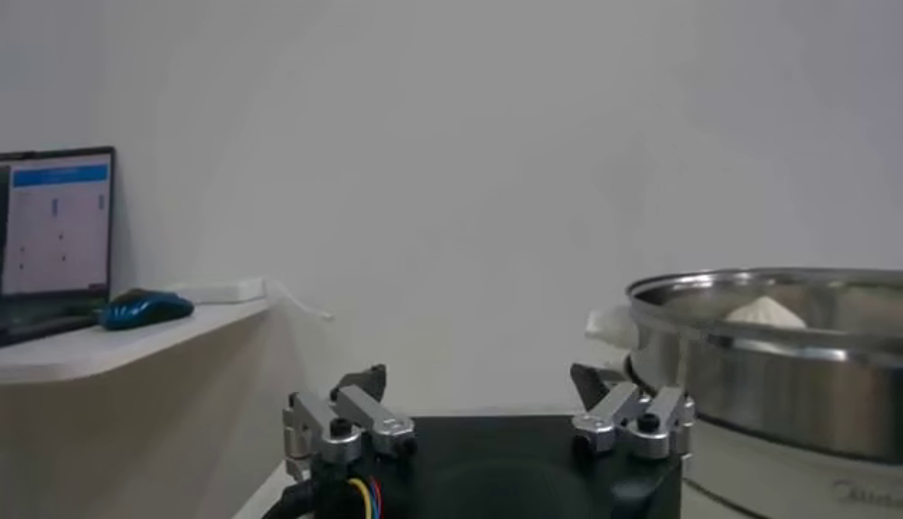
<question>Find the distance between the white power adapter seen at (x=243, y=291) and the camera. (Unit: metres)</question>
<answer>roughly 0.632 m</answer>
